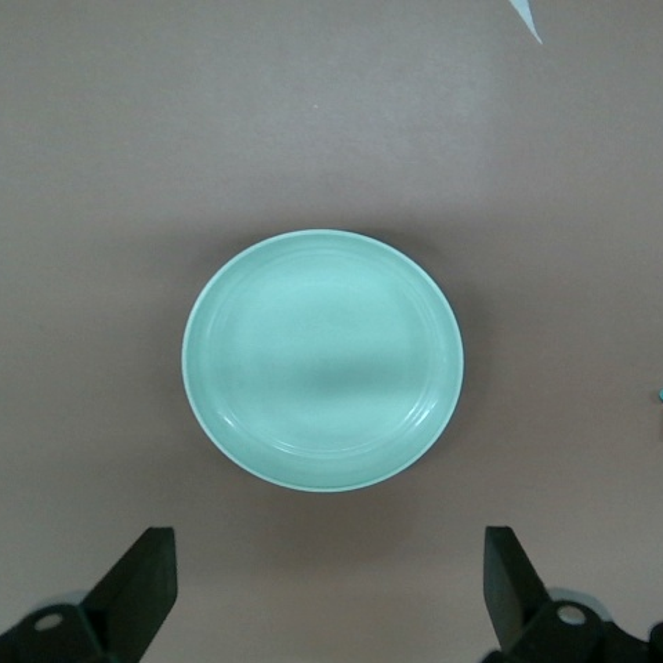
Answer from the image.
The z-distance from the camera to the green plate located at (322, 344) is 39.5 centimetres.
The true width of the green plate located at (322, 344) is 19.6 centimetres.
